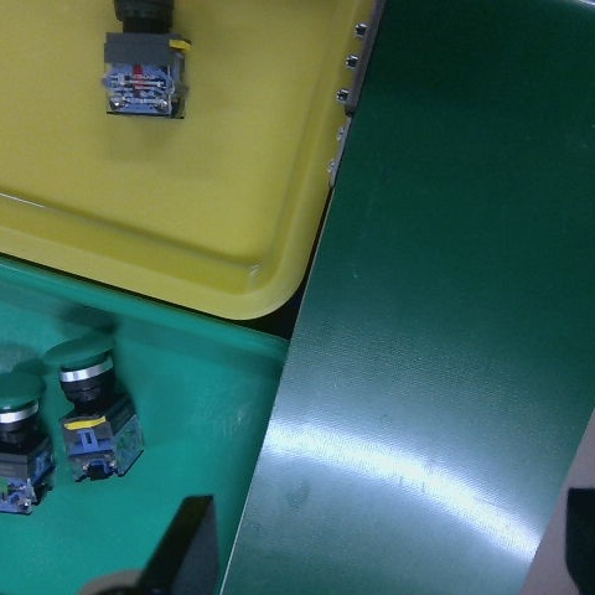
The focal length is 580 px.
how about the yellow tray at (195,211), up or down from the tool axis in the gripper cam?
Answer:
up
Please identify which of the green tray at (200,374) and the green-capped button at (8,391) is closest to the gripper fingertips.
Answer:
the green tray
Identify whether the yellow tray at (195,211) is left or right of the gripper in the image.
Answer:
left
Looking at this photo, what's the depth of the yellow tray at (195,211)?
Answer:
approx. 33.0 centimetres
